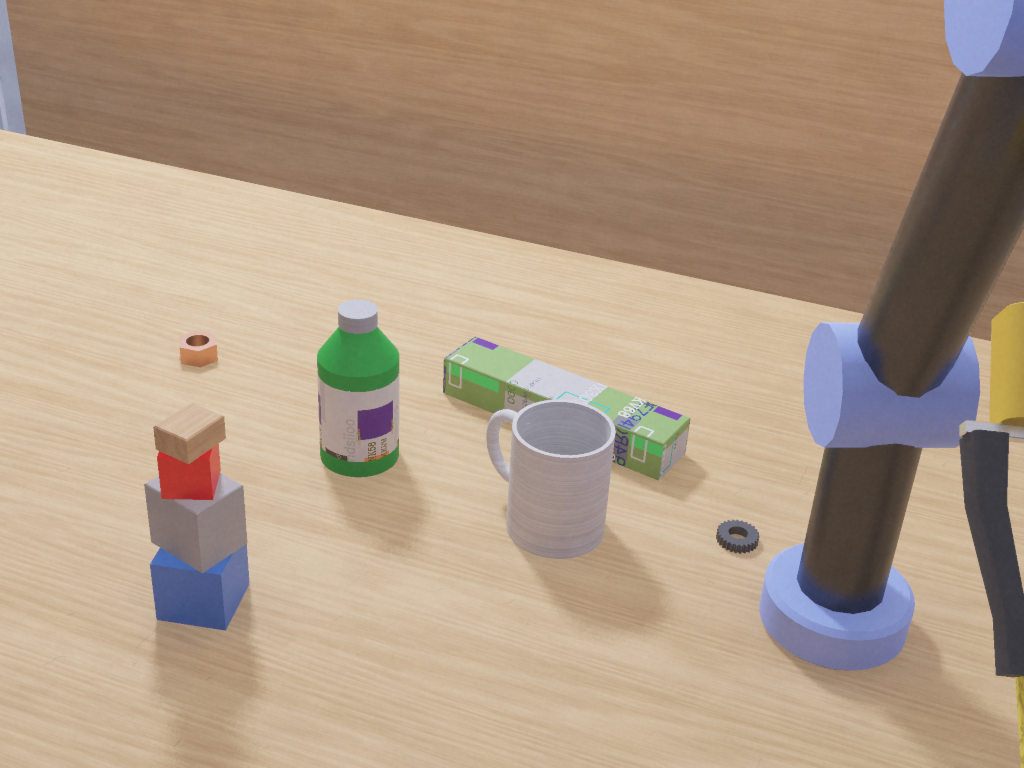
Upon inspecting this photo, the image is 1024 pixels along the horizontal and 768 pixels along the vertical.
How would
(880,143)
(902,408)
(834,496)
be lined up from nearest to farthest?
(902,408)
(834,496)
(880,143)

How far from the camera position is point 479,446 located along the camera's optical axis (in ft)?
3.580

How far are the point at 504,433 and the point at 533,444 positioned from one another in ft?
0.366

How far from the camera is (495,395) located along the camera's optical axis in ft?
3.681

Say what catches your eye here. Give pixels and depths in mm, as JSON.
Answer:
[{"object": "bottle", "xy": [358, 394], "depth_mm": 1005}, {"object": "mug", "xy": [555, 485], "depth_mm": 939}]

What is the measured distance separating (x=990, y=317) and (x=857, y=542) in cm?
71.7

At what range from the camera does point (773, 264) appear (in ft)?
5.054

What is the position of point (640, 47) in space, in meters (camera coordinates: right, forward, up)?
(0.142, 1.470, 0.373)

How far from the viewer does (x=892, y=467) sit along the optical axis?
2.701 feet

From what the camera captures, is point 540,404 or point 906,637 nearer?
point 906,637

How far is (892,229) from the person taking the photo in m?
1.469

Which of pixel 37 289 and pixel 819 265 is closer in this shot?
pixel 37 289

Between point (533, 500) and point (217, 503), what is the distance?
0.228m

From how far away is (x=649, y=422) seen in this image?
1.067m

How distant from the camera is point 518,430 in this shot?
3.193 feet

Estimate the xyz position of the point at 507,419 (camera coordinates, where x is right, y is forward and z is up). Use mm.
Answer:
(-3, 991, -27)

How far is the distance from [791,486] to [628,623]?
0.222 metres

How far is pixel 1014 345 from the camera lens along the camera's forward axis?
0.596m
